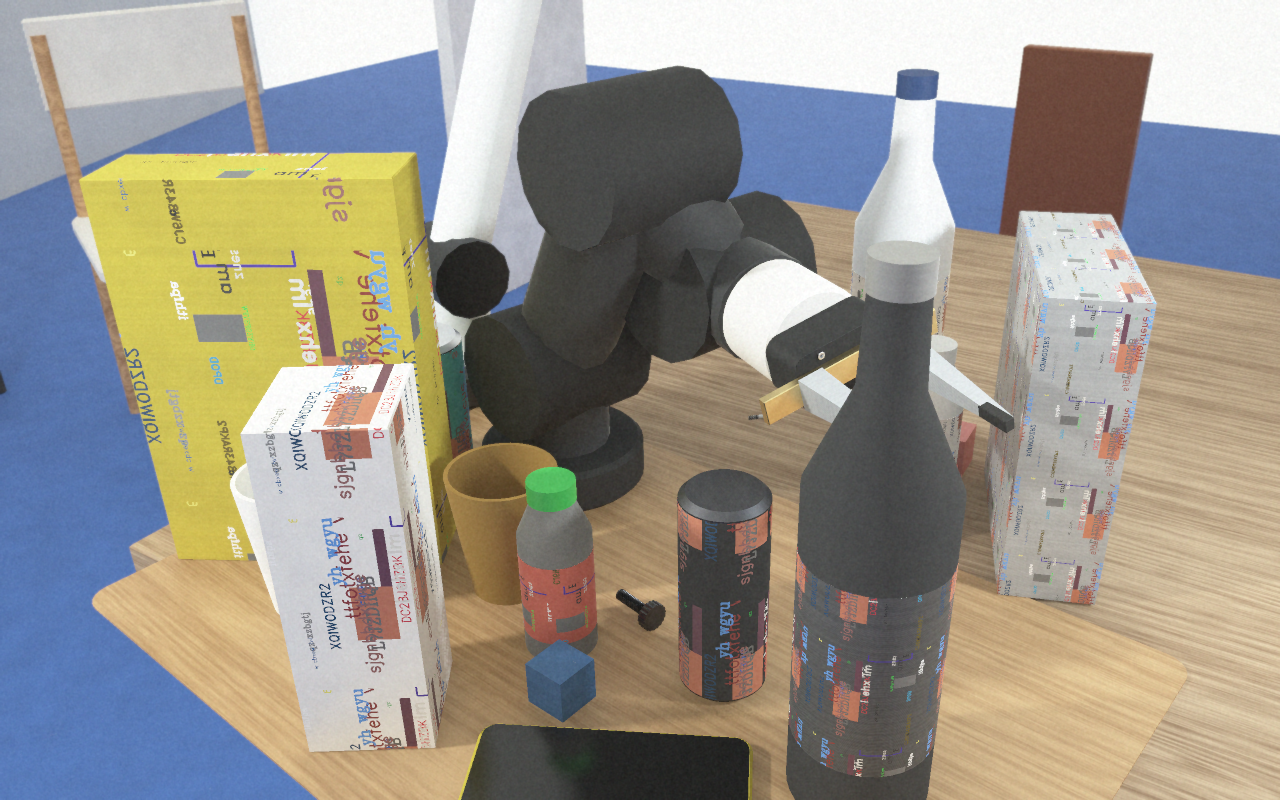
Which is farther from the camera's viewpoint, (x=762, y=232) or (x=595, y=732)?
(x=762, y=232)

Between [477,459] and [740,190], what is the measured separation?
3292mm

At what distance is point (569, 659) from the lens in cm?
64.8

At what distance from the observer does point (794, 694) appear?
1.844ft

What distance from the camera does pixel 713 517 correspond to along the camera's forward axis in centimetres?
59.3

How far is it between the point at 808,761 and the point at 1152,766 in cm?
19.9

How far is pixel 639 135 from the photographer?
64.9 cm

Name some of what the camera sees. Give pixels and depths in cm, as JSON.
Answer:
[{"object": "bottle", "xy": [556, 564], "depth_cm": 65.4}, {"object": "cup", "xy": [492, 517], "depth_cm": 69.7}]

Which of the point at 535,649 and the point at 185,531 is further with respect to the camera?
the point at 185,531

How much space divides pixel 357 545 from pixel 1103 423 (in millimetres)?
442

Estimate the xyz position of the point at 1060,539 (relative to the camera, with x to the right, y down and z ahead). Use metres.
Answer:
(0.271, 0.090, 0.709)

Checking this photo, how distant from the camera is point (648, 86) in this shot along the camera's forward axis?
67.4 centimetres

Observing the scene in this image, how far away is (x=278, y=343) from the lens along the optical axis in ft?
2.333

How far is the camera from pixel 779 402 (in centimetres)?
63.6

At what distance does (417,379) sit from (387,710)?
21.3 centimetres

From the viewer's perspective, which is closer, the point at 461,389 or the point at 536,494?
the point at 536,494

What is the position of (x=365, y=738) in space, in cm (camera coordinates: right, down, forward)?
(-15.5, 19.1, 62.1)

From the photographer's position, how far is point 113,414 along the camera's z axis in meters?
2.489
